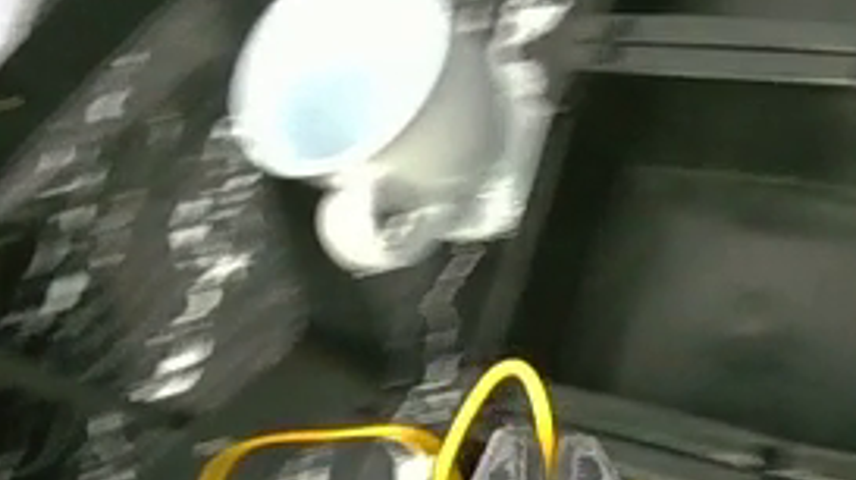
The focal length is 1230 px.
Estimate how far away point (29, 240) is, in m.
0.649
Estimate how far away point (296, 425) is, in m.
0.437
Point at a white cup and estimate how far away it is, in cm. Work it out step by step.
Position in the image: (359, 95)
Opposite edges: (290, 177), (455, 38)
Size in the image = √((455 − 290)² + (177 − 38)²) = 216 px
True size ≈ 7.3 cm
Depth = focal length × true size / size in the image = 1230 × 7.3 / 216 = 41.6 cm
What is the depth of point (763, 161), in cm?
41.9
